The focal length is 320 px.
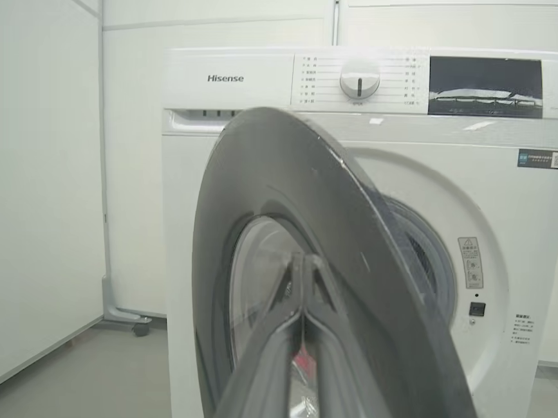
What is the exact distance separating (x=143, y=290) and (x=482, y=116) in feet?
4.101

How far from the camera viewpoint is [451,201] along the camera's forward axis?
15.95 inches

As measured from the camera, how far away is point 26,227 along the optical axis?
92.4 centimetres

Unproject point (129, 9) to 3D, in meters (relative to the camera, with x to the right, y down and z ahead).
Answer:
(-0.512, -0.684, 1.107)

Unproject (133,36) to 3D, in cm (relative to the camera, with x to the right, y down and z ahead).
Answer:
(-49.8, -59.5, 111.7)

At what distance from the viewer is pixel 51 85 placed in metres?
0.963

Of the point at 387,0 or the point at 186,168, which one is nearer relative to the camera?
the point at 186,168

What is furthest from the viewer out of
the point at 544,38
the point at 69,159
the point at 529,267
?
the point at 69,159

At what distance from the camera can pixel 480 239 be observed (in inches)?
15.86

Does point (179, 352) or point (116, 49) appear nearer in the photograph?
point (179, 352)

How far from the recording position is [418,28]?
0.888 metres

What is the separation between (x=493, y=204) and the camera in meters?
0.385

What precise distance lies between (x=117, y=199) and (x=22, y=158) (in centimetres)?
35.5

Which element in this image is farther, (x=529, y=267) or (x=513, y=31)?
(x=513, y=31)

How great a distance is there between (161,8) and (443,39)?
91.3cm

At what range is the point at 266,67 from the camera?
0.442 m

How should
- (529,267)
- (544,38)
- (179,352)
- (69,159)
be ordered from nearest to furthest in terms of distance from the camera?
(529,267) → (179,352) → (544,38) → (69,159)

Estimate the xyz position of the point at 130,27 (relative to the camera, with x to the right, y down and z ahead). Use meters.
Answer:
(-0.509, -0.626, 1.116)

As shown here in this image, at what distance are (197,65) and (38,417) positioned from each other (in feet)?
3.041

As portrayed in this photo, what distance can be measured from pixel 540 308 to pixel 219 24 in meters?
1.126

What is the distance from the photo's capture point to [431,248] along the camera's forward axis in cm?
41.9

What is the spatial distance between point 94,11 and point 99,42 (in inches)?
3.73

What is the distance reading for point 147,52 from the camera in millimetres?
1114
